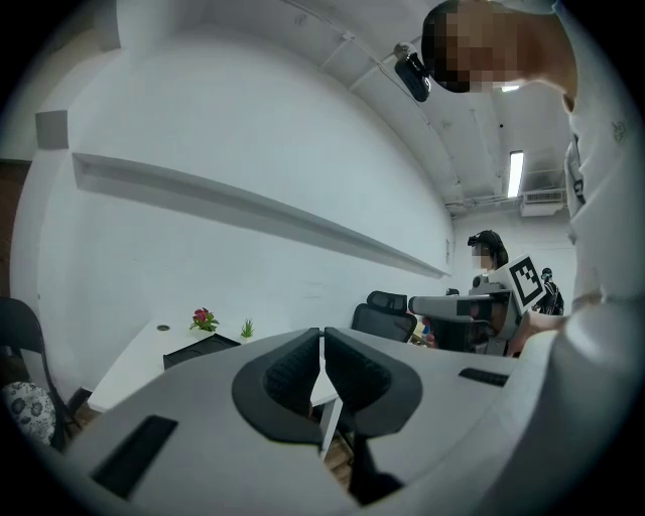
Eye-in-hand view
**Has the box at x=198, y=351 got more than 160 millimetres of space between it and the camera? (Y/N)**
Y

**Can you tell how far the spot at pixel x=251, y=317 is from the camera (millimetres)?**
795 millimetres

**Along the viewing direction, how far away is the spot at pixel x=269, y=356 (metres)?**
0.070 metres

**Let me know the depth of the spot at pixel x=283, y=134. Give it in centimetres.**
72.9 centimetres

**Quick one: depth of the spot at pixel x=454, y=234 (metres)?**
3.471 metres

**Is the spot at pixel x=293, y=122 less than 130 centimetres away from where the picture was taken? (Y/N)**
Y

